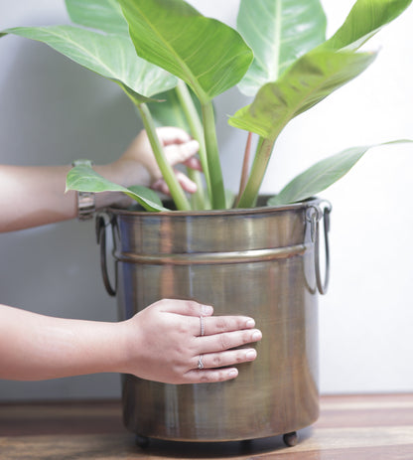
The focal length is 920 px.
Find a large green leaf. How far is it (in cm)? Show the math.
Position in the image: (299, 90)
Edge pixels: (237, 127), (372, 53)
Size in the image = sqrt((372 - 237)^2 + (127 - 53)^2) = 154 px
True size: about 17.7 cm
Depth = focal length * true size / size in the image = 920 * 17.7 / 154 = 105.7 cm
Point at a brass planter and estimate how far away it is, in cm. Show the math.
Position in the image: (233, 285)
Edge pixels: (207, 212), (247, 438)
Size in the image = sqrt((247 - 207)^2 + (438 - 212)^2) = 230 px
True size: about 29.4 cm
Depth = focal length * true size / size in the image = 920 * 29.4 / 230 = 117.6 cm
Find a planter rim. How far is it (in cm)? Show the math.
Position in the image: (220, 213)
Edge pixels: (111, 213), (322, 201)
Size in the image = sqrt((322 - 111)^2 + (213 - 201)^2) = 211 px
True size: about 28.0 cm
Depth = focal length * true size / size in the image = 920 * 28.0 / 211 = 122.1 cm
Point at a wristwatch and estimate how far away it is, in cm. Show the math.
Position in the image: (84, 197)
Edge pixels: (82, 159), (86, 220)
Size in the image = sqrt((86 - 82)^2 + (220 - 159)^2) = 61 px
True size: about 8.6 cm
Depth = focal length * true size / size in the image = 920 * 8.6 / 61 = 129.7 cm
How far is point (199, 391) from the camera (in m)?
1.180
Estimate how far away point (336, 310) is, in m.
1.488
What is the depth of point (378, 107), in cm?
145.9
